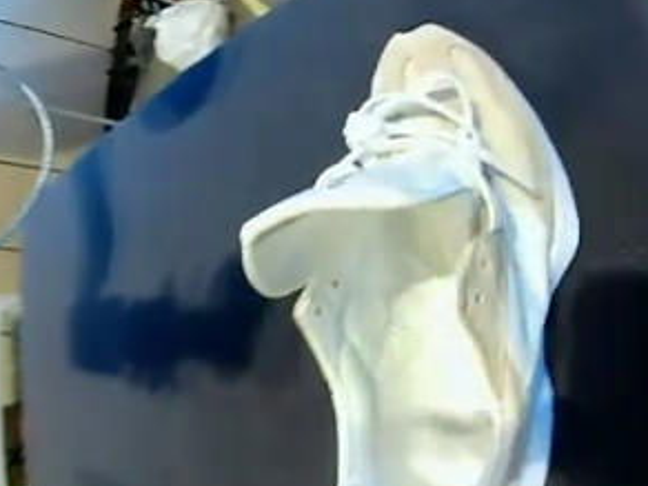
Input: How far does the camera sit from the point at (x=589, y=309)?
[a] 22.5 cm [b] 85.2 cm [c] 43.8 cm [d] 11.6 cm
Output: [a] 22.5 cm
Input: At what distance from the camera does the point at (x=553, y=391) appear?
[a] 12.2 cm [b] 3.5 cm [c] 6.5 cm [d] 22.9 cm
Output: [d] 22.9 cm
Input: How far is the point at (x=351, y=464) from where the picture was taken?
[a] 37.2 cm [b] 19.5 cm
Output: [b] 19.5 cm
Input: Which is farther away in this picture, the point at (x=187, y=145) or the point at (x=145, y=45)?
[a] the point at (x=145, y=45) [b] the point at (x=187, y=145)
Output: [a] the point at (x=145, y=45)
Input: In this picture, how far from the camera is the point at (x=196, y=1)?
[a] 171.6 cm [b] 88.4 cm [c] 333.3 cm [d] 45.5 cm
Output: [a] 171.6 cm
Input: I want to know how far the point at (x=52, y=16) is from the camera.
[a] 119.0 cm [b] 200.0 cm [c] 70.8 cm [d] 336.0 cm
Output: [b] 200.0 cm
